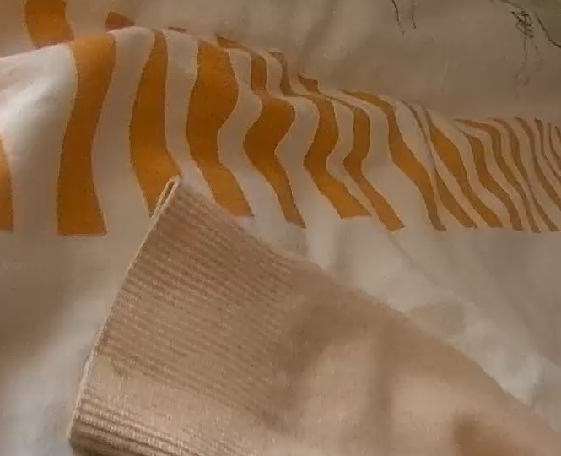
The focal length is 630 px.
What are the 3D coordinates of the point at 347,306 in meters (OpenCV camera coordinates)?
(0.021, 0.024, 0.191)

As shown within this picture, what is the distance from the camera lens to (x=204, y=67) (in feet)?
0.648

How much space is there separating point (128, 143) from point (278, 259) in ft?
0.175

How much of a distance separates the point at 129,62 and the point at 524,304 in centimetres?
20.5

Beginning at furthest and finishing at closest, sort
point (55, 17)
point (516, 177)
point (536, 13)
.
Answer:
point (536, 13) → point (516, 177) → point (55, 17)

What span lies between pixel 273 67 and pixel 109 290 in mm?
131

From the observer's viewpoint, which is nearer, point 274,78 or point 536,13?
point 274,78

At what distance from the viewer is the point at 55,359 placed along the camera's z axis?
0.122 metres

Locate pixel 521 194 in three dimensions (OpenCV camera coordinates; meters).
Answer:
(0.144, -0.023, 0.360)

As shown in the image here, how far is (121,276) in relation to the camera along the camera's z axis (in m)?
0.143

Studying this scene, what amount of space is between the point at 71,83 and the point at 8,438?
0.288 ft

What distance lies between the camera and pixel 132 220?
153 mm

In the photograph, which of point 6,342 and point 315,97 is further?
point 315,97

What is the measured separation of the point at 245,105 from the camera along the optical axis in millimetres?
208

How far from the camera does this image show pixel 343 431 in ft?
0.529

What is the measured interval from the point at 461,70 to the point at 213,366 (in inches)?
12.22

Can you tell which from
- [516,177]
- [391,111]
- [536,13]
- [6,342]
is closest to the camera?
[6,342]

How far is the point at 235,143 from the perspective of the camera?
19.8 centimetres

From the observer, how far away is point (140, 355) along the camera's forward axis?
135 mm

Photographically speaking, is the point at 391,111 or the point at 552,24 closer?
the point at 391,111

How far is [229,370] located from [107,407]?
36mm

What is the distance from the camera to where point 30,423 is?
0.365ft

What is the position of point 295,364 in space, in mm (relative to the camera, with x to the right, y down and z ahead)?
(4, 36, 165)
